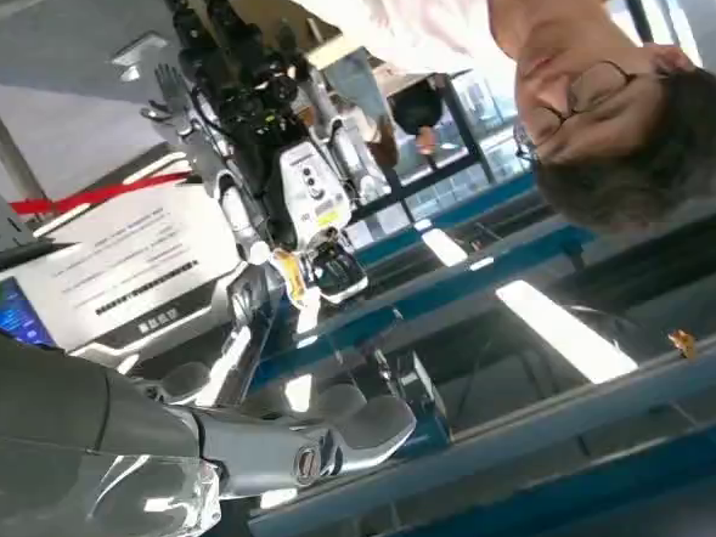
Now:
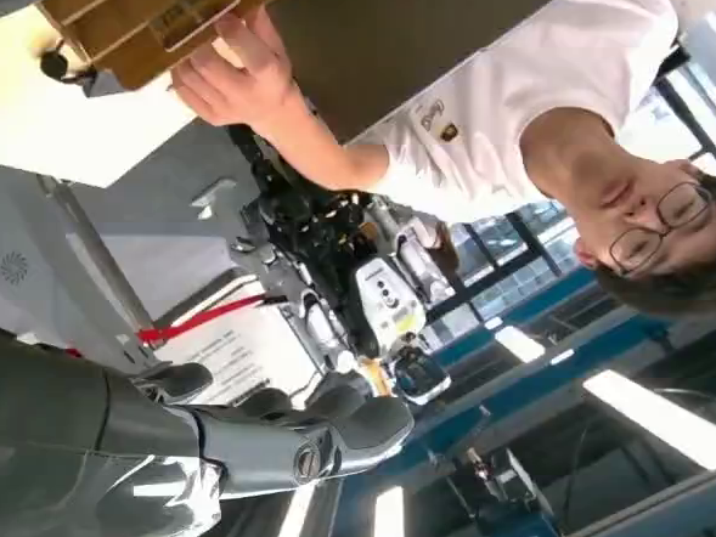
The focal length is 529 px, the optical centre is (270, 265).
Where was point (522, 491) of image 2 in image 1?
[421, 393]
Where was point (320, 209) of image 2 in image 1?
[249, 79]
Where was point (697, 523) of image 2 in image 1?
[571, 429]
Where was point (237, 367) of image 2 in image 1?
[164, 247]
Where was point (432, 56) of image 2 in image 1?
out of view
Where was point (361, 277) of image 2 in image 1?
[286, 162]
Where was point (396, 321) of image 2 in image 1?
[319, 214]
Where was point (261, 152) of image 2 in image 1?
out of view
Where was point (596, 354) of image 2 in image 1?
[513, 264]
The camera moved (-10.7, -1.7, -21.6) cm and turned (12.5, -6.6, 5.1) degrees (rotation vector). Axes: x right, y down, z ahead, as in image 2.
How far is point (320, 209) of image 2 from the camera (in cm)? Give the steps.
Same point in image 1: (249, 79)
Lens distortion: small
With the camera's turn undone = (249, 79) rotated by (-12.5, 6.6, -5.1) degrees = (299, 201)
Disparity in x = 299 - 320 = -21 px
Pixels from centre = 299 - 270 = 29 px
Depth = (focal length * move right - pixels from centre * move ahead) / disparity = (529 * (-10.7) - 29 * (-21.6)) / (-21) = (-5660.3 - (-626.4)) / (-21) = -5033.9 / (-21) = 239.7 cm
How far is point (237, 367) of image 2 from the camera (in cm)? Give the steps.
Same point in image 1: (164, 247)
Lens distortion: small
With the camera's turn undone = (164, 247) rotated by (-12.5, 6.6, -5.1) degrees = (229, 370)
Disparity in x = 229 - 237 = -8 px, too small to triangulate
Depth: about 820.2 cm
